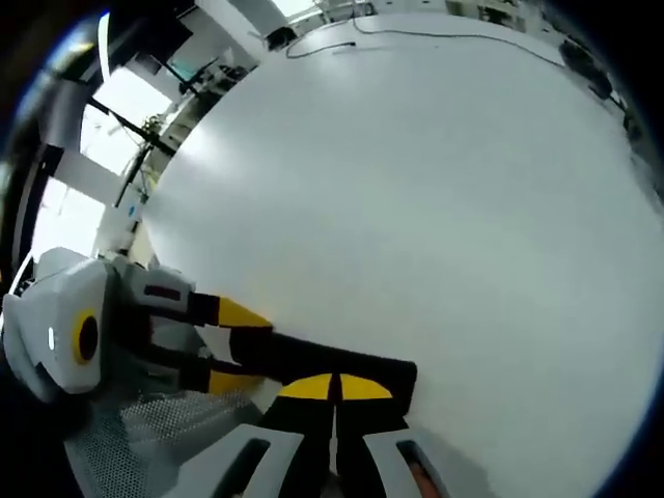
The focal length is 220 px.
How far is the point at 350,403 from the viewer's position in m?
0.074

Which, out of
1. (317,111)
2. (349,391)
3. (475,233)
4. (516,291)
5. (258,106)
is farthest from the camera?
(258,106)

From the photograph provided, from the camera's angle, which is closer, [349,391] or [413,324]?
[349,391]

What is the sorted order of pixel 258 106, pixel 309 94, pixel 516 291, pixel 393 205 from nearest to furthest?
pixel 516 291 → pixel 393 205 → pixel 309 94 → pixel 258 106

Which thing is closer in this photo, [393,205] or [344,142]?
[393,205]

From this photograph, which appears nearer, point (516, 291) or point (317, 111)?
point (516, 291)

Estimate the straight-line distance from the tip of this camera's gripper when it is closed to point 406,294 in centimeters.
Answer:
5.5

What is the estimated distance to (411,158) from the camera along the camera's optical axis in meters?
0.165

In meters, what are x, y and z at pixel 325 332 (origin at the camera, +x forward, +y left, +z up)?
(0.154, 0.005, -0.046)

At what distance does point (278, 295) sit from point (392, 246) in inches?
3.93

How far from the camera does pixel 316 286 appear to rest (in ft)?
0.548

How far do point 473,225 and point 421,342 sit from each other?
0.089 m

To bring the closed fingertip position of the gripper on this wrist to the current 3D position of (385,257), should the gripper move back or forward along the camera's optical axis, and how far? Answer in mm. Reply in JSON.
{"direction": "forward", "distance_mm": 24}

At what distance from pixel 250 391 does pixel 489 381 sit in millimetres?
188

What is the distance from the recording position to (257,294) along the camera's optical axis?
0.189 m

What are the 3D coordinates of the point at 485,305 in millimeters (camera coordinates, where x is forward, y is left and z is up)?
(115, -98, -24)

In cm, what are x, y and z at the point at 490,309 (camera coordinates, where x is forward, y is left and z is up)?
(11.3, -10.1, -2.6)

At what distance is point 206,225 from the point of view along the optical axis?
0.852 feet

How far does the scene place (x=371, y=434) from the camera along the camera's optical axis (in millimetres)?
54

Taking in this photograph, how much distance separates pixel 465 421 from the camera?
9.7 centimetres

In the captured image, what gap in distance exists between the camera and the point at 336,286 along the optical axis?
0.161 meters

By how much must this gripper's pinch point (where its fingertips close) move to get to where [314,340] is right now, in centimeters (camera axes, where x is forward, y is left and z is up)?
(2.8, 2.4, 0.3)

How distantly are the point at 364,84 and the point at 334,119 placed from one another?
0.092 metres

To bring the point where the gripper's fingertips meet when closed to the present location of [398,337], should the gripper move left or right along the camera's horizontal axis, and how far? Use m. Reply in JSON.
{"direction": "right", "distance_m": 0.032}

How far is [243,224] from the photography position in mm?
225

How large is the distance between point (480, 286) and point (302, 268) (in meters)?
0.135

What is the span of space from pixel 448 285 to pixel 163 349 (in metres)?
0.204
